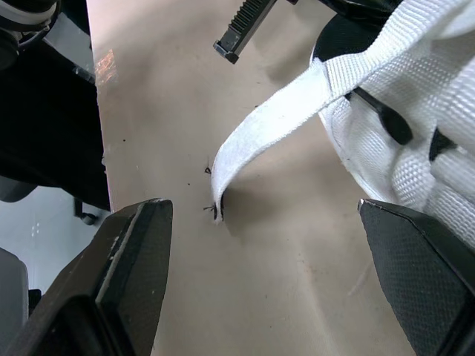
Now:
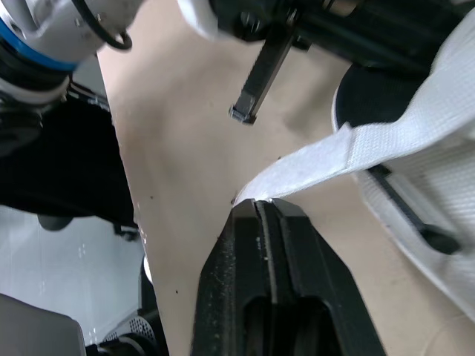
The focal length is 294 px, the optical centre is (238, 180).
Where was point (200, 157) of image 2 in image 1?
[180, 104]
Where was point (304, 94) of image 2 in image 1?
[288, 51]
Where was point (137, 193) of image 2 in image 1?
[110, 137]
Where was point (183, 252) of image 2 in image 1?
[150, 192]
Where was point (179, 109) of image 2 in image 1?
[165, 60]
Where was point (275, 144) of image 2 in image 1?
[255, 95]
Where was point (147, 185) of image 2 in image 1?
[121, 129]
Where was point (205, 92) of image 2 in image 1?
[193, 45]
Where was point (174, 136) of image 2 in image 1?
[157, 85]
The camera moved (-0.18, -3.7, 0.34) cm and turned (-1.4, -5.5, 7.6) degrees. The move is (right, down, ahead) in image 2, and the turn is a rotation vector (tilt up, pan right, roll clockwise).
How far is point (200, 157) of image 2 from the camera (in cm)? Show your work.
Match in image 1: (180, 104)
Lens distortion: small
With the camera's turn undone = (180, 104) rotated by (1.4, 5.5, -7.6) degrees = (199, 104)
Parallax in y = 104 - 157 = -53 px
Pixels from centre = 104 - 180 = -76 px
Depth = (focal length * move down - pixels from centre * move ahead) / parallax = (294 * (-3.7) - (-76) * 0.34) / (-53) = (-1087.8 - (-25.84)) / (-53) = -1061.96 / (-53) = 20.0 cm
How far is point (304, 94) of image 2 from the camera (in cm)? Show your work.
Match in image 1: (288, 51)
Lens distortion: small
With the camera's turn undone = (288, 51) rotated by (1.4, 5.5, -7.6) degrees = (300, 32)
Parallax in y = 32 - 94 = -62 px
Pixels from centre = 32 - 180 = -148 px
Depth = (focal length * move down - pixels from centre * move ahead) / parallax = (294 * (-3.7) - (-148) * 0.34) / (-62) = (-1087.8 - (-50.32)) / (-62) = -1037.48 / (-62) = 16.7 cm
